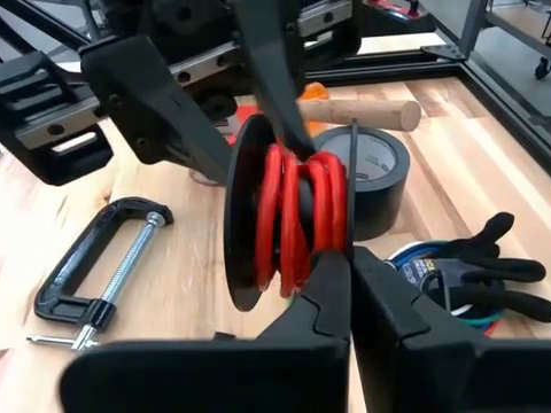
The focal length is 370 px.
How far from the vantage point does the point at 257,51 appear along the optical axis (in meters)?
0.158

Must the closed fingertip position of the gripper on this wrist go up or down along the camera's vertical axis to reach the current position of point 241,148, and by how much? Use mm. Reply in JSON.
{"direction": "up", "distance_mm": 35}

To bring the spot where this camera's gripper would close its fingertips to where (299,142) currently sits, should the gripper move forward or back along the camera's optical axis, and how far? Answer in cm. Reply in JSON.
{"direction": "forward", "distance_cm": 3.0}

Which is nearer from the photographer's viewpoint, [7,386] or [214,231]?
[7,386]

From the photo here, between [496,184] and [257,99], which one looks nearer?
[257,99]

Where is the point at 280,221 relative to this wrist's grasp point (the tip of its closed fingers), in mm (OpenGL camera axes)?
(-19, 13, 0)

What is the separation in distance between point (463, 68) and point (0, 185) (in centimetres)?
70.8

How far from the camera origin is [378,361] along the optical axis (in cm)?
7.3

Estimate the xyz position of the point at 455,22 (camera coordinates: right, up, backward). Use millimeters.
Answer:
(1404, 1442, -2761)

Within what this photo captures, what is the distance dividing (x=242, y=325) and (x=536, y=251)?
306 millimetres

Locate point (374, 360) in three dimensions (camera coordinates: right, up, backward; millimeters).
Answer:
(21, -32, -75)

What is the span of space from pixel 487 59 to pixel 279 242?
2.903 meters

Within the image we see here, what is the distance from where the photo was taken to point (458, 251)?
331mm

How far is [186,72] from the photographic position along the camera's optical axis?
186 millimetres

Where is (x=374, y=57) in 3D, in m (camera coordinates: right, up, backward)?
(0.178, 0.266, -0.647)

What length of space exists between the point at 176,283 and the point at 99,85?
9.80 inches

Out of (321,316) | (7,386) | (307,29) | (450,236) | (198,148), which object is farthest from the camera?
(450,236)

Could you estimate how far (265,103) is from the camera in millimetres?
155

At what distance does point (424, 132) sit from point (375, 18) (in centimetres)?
172.0

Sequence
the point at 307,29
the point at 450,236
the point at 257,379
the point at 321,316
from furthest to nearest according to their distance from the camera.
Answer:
the point at 450,236 → the point at 307,29 → the point at 321,316 → the point at 257,379

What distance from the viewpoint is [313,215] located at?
10.9 cm

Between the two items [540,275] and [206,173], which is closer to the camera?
[206,173]

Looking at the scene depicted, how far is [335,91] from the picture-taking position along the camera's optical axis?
608 mm

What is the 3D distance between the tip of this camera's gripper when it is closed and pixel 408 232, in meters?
0.310

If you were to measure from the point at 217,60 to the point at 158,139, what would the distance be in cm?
4.9

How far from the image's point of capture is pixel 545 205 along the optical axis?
40.3 centimetres

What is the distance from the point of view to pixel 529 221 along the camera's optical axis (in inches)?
15.31
